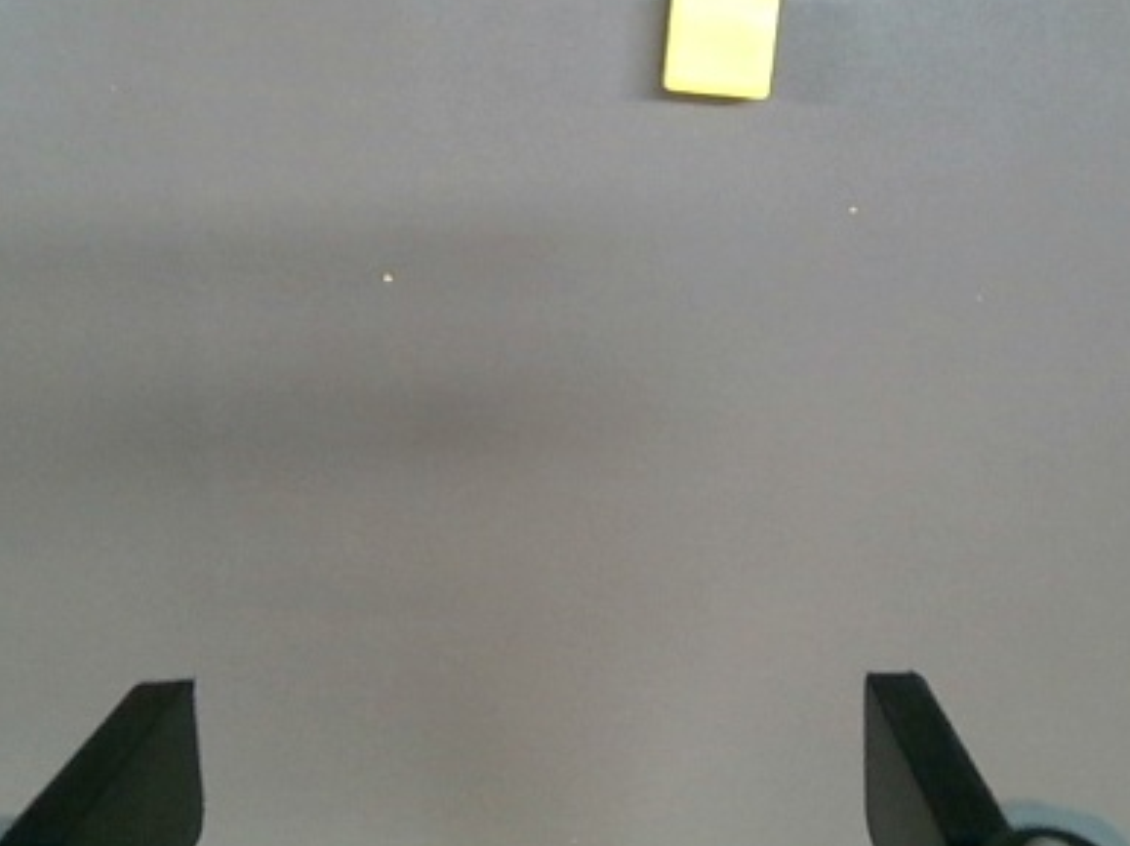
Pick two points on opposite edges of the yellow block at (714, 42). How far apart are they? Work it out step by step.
Real size ≈ 5.5 cm
Edges: (662, 38), (776, 48)
Size in the image = √((776 − 662)² + (48 − 38)²) = 114 px
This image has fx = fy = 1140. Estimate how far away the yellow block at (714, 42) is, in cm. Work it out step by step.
Distance from the camera = focal length × real size / size in the image = 1140 × 5.5 / 114 = 55.0 cm
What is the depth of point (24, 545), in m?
0.637
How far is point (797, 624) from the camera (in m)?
0.633
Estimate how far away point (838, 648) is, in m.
0.635
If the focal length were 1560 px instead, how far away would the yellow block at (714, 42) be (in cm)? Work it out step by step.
Distance from the camera = focal length × real size / size in the image = 1560 × 5.5 / 114 = 75.3 cm
